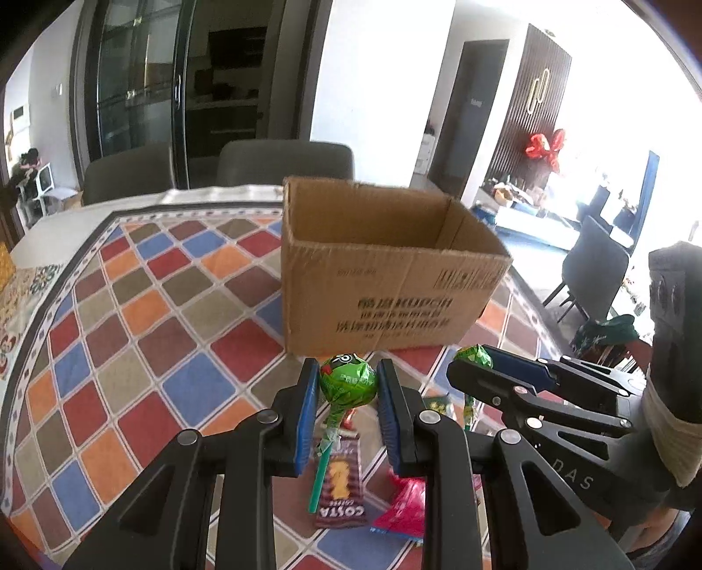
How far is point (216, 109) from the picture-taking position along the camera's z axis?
2.25 m

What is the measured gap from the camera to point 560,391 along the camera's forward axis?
0.12 m

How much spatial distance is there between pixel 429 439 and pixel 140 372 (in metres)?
0.32

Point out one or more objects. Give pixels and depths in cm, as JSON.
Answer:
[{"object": "green-wrapped lollipop", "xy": [348, 379], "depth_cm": 10.3}, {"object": "brown Costa packet", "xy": [340, 491], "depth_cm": 19.3}, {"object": "chequered multicolour tablecloth", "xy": [145, 329], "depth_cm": 27.7}, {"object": "open cardboard box", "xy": [386, 290], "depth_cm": 23.6}]

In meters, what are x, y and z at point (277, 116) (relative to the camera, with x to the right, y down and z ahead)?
(-0.395, -1.019, 1.225)

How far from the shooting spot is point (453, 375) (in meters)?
0.14

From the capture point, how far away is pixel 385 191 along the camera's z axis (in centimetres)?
31.6

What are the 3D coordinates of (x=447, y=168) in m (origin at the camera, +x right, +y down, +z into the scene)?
(1.294, -1.691, 3.045)

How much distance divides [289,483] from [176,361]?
0.18 meters

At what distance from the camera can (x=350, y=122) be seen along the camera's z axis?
114.0 cm

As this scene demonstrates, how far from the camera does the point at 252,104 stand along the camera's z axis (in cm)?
229.9

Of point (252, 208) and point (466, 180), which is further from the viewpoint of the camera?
point (466, 180)

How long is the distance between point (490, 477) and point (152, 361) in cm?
33.3

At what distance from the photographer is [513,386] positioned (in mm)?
112

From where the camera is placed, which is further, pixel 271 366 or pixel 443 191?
pixel 443 191

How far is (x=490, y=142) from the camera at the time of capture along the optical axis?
199.7cm

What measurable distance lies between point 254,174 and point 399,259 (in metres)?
0.57
